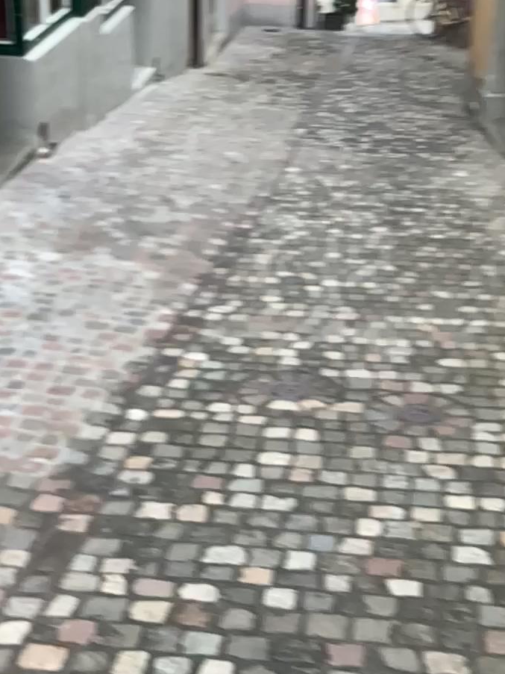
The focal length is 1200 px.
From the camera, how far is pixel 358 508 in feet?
11.1

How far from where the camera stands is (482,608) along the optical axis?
289 centimetres

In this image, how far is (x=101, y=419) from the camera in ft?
12.6

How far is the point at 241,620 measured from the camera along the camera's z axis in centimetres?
283

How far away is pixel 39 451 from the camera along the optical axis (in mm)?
3607

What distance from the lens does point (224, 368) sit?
4314 millimetres

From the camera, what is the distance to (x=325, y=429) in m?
3.85

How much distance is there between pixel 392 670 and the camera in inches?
104

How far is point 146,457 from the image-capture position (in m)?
3.62
